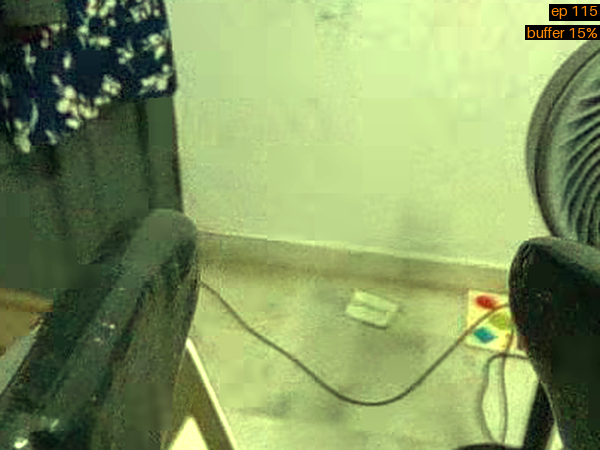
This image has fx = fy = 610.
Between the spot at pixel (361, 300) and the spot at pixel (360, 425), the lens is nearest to the spot at pixel (360, 425).
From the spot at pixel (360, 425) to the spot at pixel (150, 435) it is 1054mm.
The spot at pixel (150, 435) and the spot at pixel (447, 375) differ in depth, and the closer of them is the spot at pixel (150, 435).
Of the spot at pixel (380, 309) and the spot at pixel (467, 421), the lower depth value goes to the spot at pixel (467, 421).
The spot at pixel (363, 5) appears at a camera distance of 1174mm.
